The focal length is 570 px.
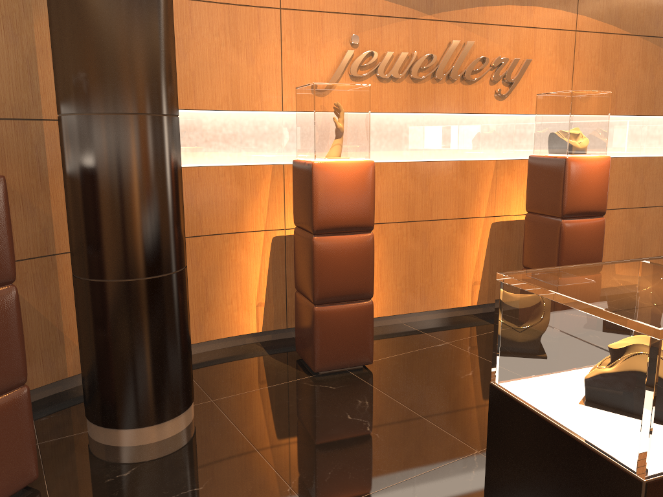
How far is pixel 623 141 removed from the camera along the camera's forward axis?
5.66m

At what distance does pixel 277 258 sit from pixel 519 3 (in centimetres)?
304

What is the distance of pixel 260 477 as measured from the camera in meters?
2.84

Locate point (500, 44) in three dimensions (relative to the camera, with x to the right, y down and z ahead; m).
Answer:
(1.47, -1.77, 4.98)

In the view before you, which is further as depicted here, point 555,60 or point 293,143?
point 555,60

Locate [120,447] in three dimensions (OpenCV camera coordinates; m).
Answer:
(-1.15, 1.08, 3.13)

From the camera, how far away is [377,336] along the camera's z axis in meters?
4.84

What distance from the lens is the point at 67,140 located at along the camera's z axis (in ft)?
9.46

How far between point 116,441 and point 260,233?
75.5 inches

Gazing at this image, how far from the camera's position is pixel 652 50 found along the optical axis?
559cm

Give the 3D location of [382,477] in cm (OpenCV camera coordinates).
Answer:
(25, 113, 283)

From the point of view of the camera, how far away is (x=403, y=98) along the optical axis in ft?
15.6

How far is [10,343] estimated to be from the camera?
2568 mm

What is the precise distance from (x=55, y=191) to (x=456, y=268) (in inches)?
132

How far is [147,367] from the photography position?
308 centimetres

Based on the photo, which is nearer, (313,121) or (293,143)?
(313,121)

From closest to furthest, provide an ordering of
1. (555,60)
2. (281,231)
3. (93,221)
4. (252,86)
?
(93,221)
(252,86)
(281,231)
(555,60)

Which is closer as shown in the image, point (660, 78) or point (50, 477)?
point (50, 477)

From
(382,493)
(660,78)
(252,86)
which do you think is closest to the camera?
(382,493)

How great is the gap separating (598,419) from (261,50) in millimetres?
3601

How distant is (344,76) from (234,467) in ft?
9.89

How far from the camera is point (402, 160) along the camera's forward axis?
4.85m

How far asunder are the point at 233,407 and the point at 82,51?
219cm
